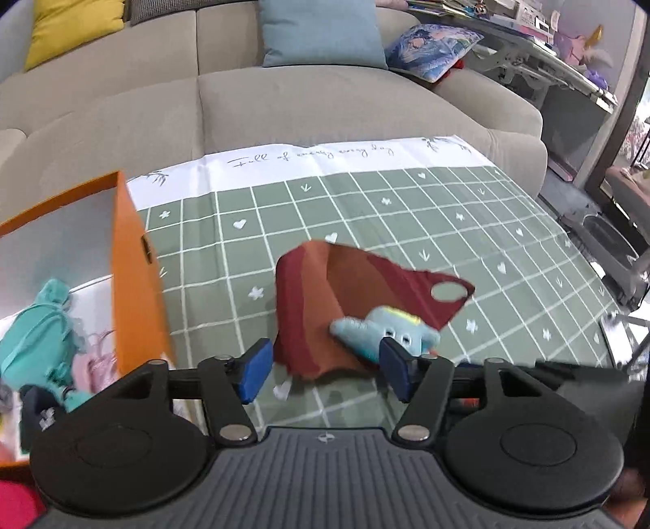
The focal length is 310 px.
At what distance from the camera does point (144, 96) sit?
0.614 metres

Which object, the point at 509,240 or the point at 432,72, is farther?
the point at 432,72

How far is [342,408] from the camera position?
21.1 cm

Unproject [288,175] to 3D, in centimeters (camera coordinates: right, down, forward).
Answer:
(-5.0, -12.9, 39.5)

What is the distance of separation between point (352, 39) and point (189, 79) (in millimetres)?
535

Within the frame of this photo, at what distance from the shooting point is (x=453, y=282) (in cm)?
29.8

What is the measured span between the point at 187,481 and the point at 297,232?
297 millimetres

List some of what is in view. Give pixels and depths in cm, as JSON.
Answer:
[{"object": "orange box", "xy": [134, 277], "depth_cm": 17.0}]

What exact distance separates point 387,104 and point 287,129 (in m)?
0.279

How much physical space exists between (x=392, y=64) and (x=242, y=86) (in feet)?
1.852

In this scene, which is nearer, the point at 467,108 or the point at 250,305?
the point at 250,305

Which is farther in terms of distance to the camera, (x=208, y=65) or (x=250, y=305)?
(x=208, y=65)

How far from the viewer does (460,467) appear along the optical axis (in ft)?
0.144

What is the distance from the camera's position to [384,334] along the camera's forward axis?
0.198m

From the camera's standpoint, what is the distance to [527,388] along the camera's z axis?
0.070 metres

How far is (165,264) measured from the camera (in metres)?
0.282

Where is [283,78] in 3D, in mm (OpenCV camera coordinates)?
(-111, -503, 675)

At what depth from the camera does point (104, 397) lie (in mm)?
60
